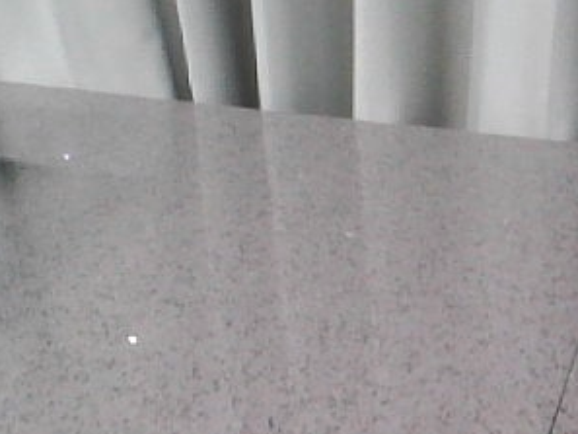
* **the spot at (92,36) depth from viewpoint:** 85.5 centimeters.
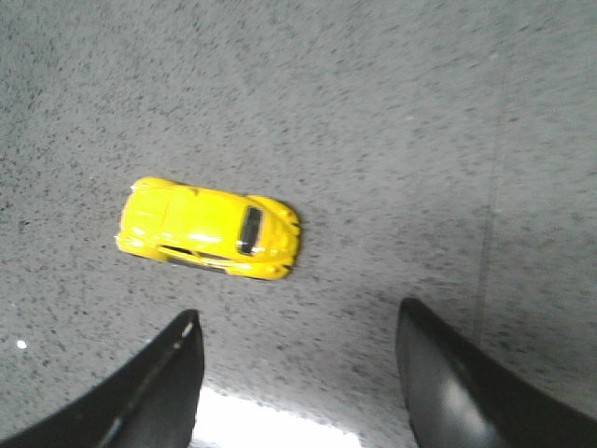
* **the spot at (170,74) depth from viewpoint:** 32.1 centimeters.
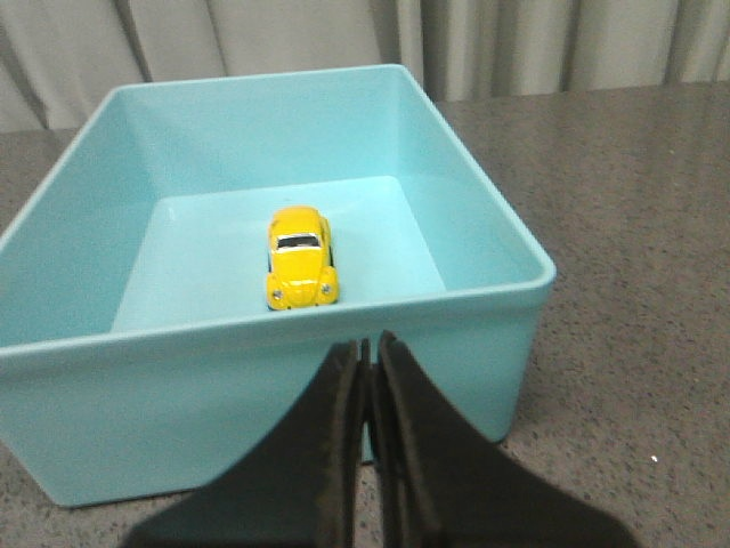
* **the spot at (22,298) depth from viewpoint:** 27.0 centimeters.
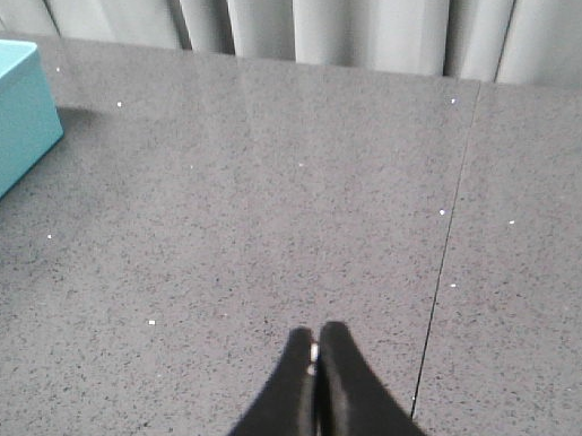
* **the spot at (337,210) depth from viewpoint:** 50.6 centimeters.
